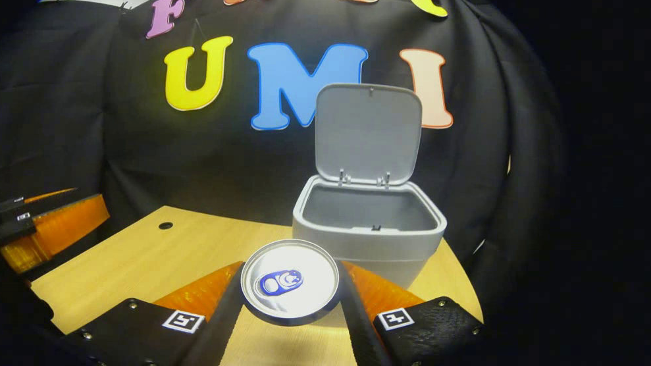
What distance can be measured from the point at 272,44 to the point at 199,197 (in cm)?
63.7

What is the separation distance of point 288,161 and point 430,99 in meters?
0.50

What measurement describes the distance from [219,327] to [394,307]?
0.09 metres

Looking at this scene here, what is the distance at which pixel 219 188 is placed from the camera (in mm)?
637

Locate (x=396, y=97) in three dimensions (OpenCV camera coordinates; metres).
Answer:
(0.131, -0.166, 0.327)

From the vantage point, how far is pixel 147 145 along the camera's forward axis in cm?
54.7

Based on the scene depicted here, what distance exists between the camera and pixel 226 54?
1.586 feet

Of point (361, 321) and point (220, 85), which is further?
point (220, 85)

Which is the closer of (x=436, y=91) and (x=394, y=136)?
(x=394, y=136)

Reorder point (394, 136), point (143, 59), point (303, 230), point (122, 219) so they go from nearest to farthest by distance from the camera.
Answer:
point (303, 230) < point (394, 136) < point (143, 59) < point (122, 219)

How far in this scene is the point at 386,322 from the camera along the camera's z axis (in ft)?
0.22

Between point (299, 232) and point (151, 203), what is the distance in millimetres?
740

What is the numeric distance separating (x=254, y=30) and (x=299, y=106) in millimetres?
341

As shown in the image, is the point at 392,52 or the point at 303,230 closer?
the point at 303,230

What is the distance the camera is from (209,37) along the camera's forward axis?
1.481 feet

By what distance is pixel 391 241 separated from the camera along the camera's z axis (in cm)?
22.5

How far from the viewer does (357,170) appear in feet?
1.32

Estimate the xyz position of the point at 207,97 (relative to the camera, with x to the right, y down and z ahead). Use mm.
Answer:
(-360, -305, 527)

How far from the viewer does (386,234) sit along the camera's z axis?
0.22m

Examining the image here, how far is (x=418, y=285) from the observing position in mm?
457

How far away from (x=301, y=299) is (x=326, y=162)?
0.31 meters

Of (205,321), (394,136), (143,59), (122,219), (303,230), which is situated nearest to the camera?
(205,321)

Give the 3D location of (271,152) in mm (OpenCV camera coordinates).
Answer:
(-159, -103, 602)
